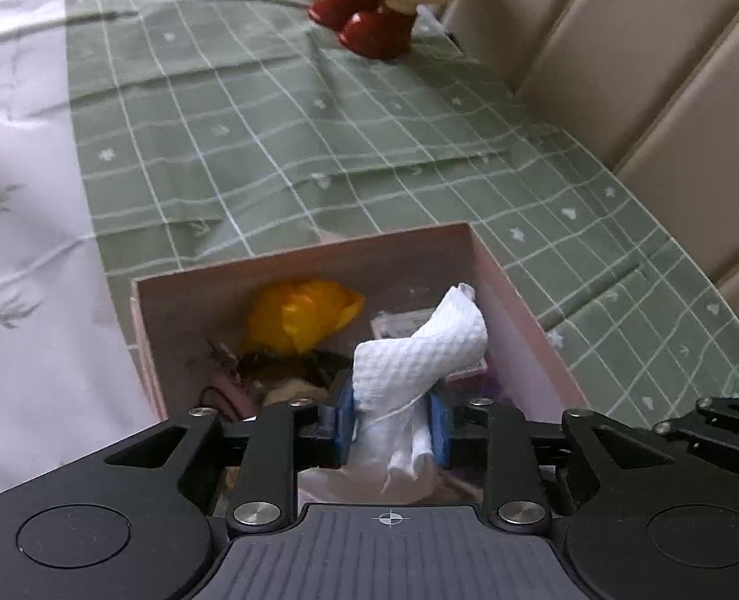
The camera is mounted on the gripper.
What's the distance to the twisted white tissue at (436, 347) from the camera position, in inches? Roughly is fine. 5 in
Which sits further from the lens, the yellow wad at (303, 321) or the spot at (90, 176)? The spot at (90, 176)
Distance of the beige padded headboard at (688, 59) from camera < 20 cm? No
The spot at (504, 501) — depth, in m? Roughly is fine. 0.06 m
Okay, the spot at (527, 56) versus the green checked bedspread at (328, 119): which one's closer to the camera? The green checked bedspread at (328, 119)
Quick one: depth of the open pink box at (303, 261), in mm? 218 mm
